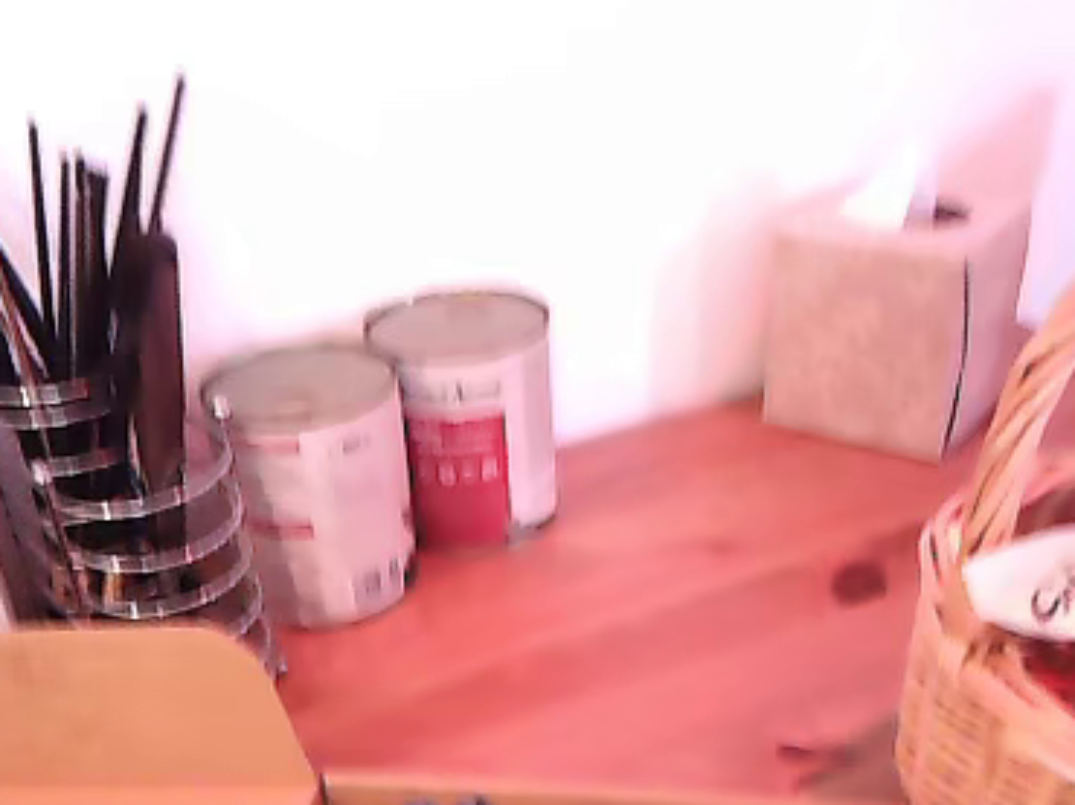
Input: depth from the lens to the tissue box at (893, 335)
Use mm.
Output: about 733 mm
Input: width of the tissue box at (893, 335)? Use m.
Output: about 0.136 m
